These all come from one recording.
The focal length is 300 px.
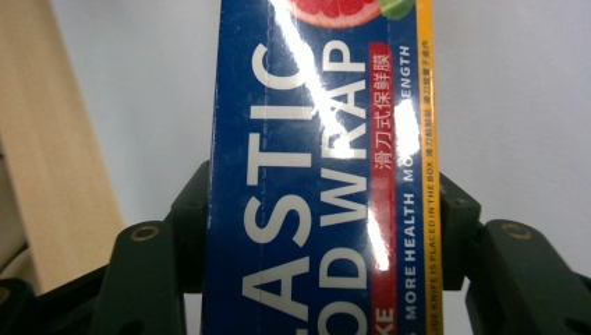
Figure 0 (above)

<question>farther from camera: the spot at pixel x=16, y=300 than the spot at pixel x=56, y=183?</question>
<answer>No.</answer>
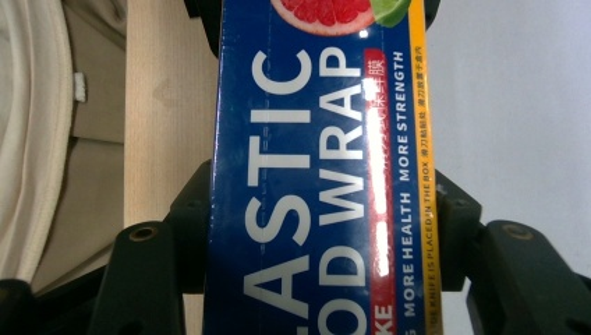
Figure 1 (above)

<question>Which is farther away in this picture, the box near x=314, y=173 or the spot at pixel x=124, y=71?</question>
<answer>spot at pixel x=124, y=71</answer>
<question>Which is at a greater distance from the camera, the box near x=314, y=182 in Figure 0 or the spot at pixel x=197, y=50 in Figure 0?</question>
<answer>spot at pixel x=197, y=50 in Figure 0</answer>
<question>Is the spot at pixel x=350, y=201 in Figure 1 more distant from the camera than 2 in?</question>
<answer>Yes.</answer>
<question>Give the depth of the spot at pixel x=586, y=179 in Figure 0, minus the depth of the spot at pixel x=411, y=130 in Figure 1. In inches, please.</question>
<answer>2.9</answer>
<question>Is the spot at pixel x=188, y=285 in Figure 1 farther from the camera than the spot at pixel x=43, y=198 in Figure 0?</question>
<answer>No.</answer>
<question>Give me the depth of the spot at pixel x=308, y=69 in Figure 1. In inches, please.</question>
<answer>3.0</answer>
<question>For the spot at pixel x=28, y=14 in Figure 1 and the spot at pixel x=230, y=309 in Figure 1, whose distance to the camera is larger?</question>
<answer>spot at pixel x=28, y=14 in Figure 1</answer>
